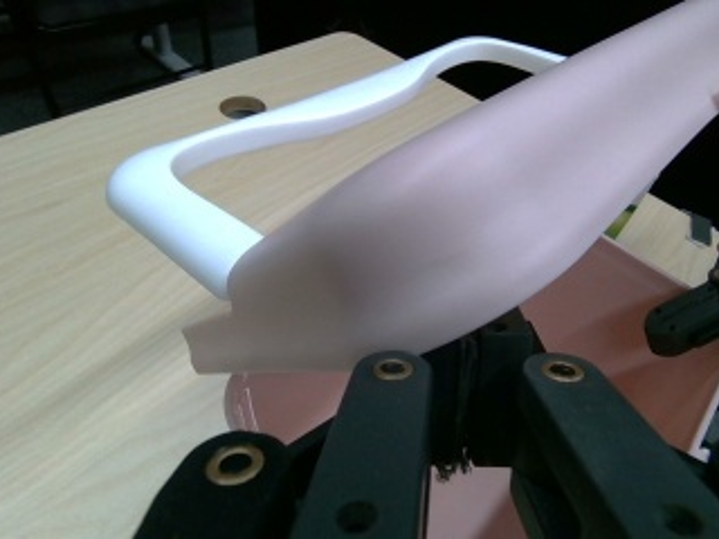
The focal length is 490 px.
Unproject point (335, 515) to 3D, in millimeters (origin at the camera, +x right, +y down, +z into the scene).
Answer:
(-2, 24, 48)

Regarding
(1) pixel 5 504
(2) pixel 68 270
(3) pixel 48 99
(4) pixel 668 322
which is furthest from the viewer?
(3) pixel 48 99

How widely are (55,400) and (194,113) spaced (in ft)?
1.086

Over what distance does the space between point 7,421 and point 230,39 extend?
207.3 cm

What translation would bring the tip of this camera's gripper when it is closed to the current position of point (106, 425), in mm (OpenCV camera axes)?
(-171, 86, 195)

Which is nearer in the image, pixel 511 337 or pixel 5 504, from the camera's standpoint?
pixel 511 337

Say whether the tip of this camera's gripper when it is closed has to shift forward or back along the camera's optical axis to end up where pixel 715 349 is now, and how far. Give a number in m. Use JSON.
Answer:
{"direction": "forward", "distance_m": 0.120}

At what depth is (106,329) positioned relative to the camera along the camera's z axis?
1.152 feet

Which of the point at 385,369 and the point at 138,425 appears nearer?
the point at 385,369

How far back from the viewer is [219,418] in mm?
314

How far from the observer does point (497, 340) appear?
8.0 cm

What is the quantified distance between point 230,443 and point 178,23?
7.661 ft

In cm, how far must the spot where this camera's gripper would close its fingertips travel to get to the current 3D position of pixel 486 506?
22.9

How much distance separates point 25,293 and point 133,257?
0.236 feet

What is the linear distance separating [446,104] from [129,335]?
1.458ft

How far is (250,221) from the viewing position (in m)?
0.434

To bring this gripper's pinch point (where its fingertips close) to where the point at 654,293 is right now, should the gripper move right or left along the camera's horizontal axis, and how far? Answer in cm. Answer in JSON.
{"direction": "right", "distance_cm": 14.7}

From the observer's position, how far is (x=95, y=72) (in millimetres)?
1749

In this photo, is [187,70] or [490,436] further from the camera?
[187,70]

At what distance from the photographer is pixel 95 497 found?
0.280m

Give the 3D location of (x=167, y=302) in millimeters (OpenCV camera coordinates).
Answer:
(-139, 24, 370)

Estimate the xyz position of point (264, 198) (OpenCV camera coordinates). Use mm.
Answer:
(-85, -64, 454)

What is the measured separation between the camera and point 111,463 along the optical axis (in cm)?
29.2

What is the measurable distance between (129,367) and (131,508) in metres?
0.091

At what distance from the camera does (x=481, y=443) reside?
0.082 metres

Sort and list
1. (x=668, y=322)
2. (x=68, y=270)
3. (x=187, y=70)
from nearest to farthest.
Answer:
1. (x=668, y=322)
2. (x=68, y=270)
3. (x=187, y=70)

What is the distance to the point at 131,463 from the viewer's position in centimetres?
29.3
